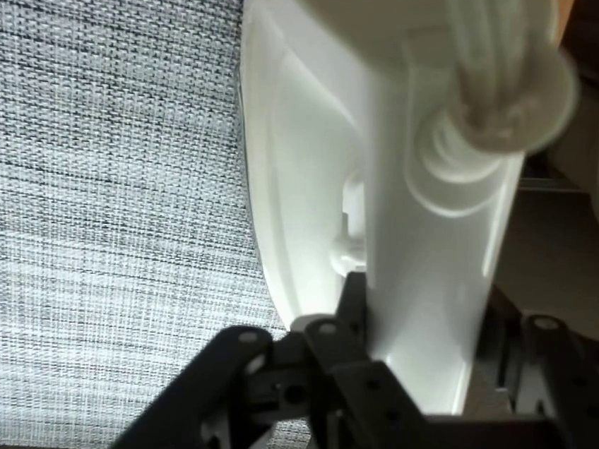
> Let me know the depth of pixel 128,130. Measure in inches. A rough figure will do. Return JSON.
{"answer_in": 9}
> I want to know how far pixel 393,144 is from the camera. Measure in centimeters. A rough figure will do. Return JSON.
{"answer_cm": 12}
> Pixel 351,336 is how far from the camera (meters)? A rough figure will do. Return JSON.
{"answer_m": 0.12}
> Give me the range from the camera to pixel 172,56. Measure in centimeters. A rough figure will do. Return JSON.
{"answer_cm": 21}
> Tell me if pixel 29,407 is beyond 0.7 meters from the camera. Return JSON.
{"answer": false}
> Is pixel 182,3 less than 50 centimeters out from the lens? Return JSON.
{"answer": true}
